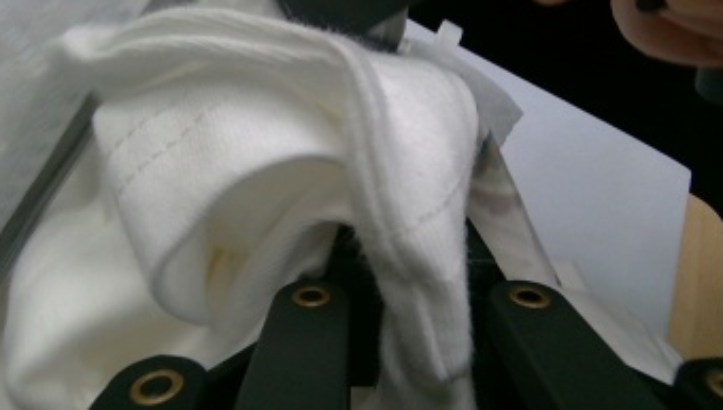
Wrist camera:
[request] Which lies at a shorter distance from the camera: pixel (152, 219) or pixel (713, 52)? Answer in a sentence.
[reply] Pixel (152, 219) is nearer the lens.
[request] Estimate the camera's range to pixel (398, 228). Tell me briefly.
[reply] Estimated at 6.6 cm.
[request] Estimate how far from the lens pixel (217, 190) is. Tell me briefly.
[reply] Approximately 8.0 cm.
